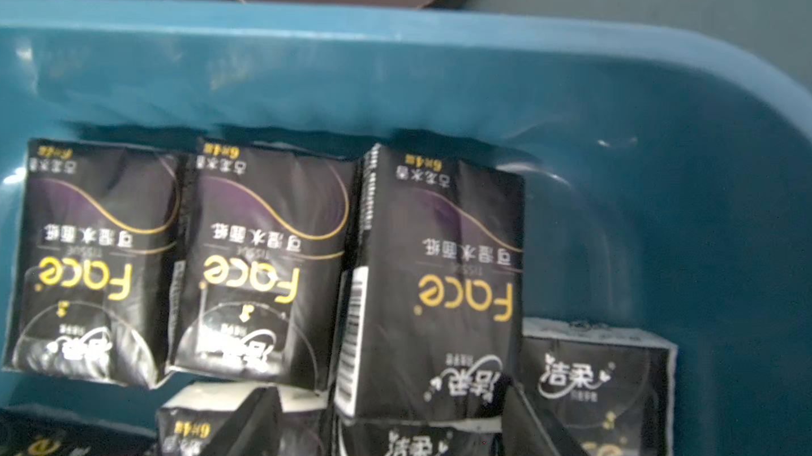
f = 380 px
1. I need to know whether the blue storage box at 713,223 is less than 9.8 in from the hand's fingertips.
Yes.
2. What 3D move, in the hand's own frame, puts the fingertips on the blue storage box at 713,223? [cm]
Right 9.0 cm / up 3.8 cm / forward 2.7 cm.
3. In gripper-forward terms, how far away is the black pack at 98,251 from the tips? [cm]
2.2 cm.
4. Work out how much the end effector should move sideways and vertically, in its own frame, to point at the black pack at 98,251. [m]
Left 0.075 m / up 0.031 m.
